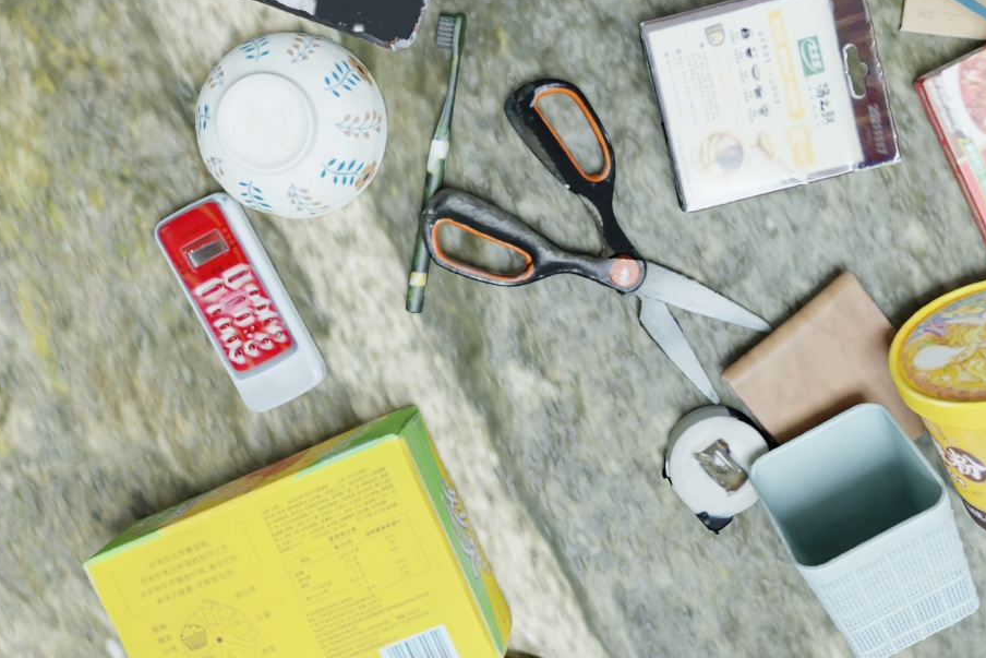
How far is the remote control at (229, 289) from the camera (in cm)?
62.3
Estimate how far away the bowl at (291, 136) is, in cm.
59.0
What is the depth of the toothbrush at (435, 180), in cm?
61.4
